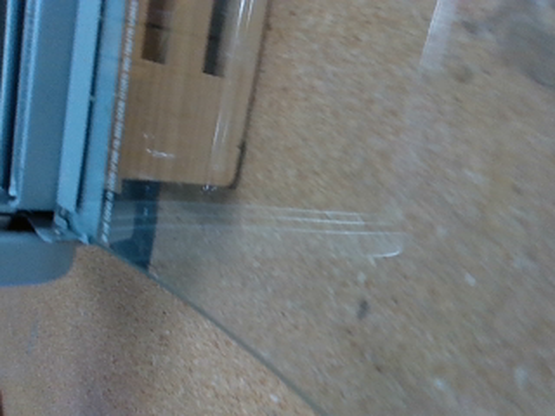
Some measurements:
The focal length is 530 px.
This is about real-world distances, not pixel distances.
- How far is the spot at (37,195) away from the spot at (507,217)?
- 0.149 metres
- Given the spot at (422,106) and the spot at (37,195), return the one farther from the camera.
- the spot at (37,195)
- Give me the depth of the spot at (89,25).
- 0.171 metres
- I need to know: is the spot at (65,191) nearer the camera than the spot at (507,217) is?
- nope
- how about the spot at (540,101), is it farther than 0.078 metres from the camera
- yep
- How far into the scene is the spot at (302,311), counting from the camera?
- 0.195 metres
